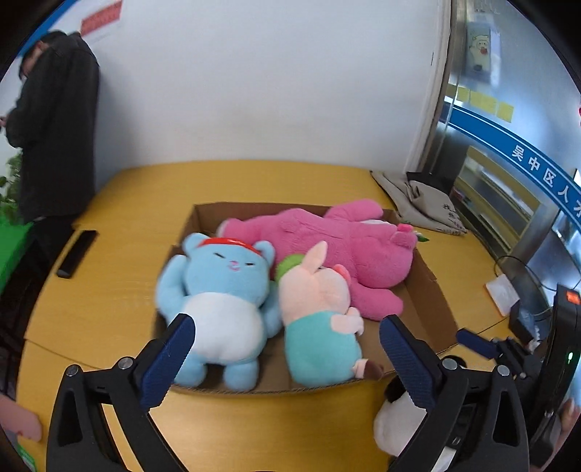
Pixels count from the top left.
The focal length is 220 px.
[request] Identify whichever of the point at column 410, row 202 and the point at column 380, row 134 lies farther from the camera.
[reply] the point at column 380, row 134
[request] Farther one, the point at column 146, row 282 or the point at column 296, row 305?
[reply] the point at column 146, row 282
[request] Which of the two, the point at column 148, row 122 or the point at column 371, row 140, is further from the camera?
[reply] the point at column 371, row 140
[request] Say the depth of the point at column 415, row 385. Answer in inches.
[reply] 2.6 in
